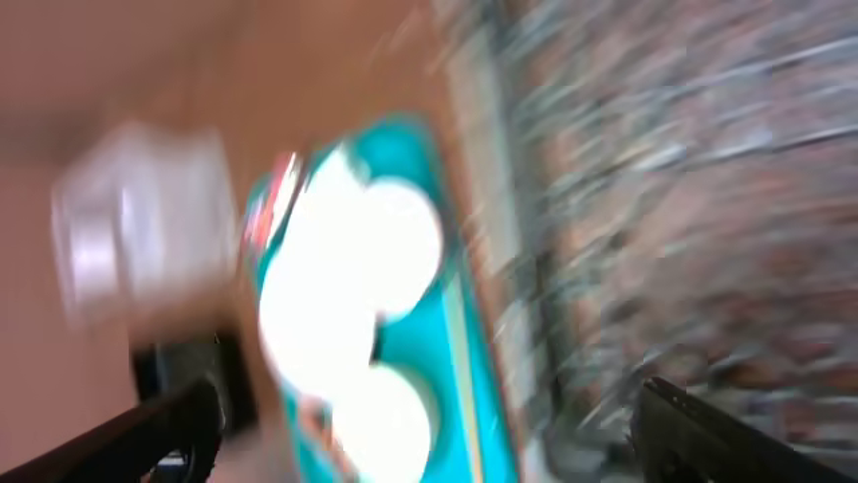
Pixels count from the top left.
How far are the gripper fingertips from the teal tray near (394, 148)? Reply in plain English.
Answer:
The gap is 15.3 inches.
